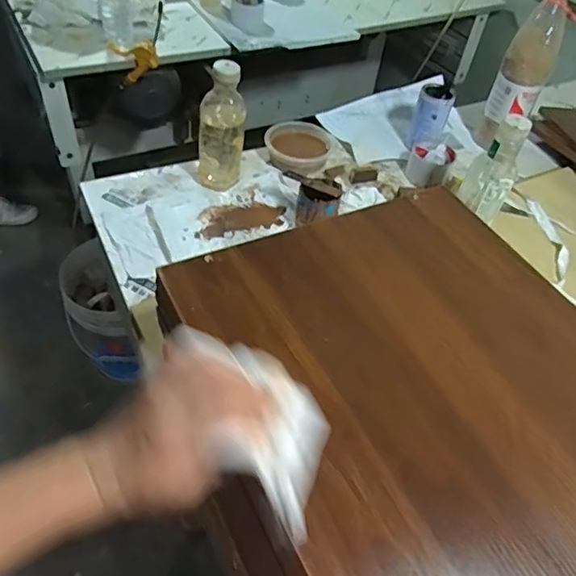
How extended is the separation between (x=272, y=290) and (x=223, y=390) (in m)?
0.133

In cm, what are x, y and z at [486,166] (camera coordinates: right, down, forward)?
(29.3, -17.9, 75.5)

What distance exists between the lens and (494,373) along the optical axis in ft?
1.404

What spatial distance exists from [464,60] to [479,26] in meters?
0.110

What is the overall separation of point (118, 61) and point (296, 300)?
923mm

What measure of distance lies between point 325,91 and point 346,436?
1.875 metres

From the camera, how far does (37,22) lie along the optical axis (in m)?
1.154

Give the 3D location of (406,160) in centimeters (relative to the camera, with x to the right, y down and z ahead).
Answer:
(23.0, -24.7, 99.7)

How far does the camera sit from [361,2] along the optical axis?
150.0 cm

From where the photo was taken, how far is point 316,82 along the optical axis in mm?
1981

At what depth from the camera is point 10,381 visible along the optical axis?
1675 mm

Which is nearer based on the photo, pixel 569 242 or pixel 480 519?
pixel 480 519

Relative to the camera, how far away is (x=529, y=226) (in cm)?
87.8

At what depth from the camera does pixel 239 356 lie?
1.309ft

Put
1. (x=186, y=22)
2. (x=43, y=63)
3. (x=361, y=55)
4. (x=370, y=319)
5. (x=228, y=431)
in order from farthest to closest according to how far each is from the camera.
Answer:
(x=361, y=55) → (x=186, y=22) → (x=43, y=63) → (x=370, y=319) → (x=228, y=431)

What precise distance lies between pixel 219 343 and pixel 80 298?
3.876ft

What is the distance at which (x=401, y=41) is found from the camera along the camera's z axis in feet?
6.479

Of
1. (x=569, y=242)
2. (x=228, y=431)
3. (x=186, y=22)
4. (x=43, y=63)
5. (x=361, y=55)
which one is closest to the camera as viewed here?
(x=228, y=431)

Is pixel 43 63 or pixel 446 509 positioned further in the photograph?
pixel 43 63

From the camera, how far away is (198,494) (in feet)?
1.163

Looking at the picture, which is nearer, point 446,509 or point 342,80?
point 446,509

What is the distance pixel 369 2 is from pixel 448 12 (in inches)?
9.05

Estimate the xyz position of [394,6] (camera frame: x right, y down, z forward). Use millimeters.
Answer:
(310, -823, 1496)
